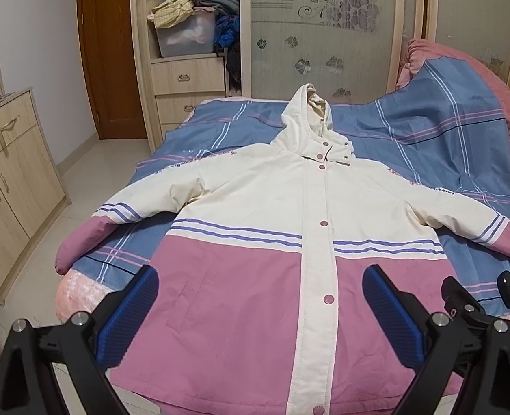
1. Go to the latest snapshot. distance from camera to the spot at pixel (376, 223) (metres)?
Around 0.448m.
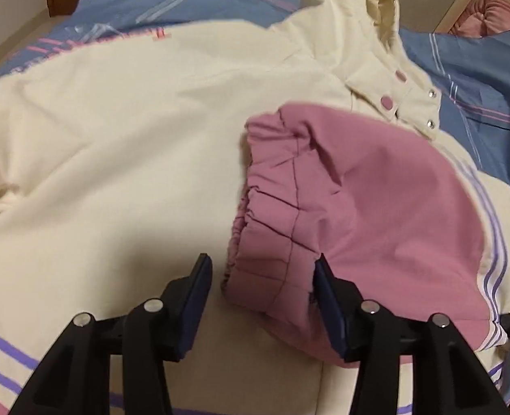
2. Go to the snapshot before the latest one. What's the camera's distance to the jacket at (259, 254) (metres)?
Around 0.391m.
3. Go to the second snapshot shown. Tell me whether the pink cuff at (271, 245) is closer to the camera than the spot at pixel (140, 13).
Yes.
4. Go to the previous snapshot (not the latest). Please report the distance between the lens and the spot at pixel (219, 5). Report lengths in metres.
Around 0.945m.
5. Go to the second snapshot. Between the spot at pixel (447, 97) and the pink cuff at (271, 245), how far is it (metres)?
Around 0.571m.
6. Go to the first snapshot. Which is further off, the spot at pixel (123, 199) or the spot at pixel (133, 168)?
The spot at pixel (133, 168).
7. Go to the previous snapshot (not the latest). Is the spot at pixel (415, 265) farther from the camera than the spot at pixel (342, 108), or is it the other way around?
The spot at pixel (342, 108).
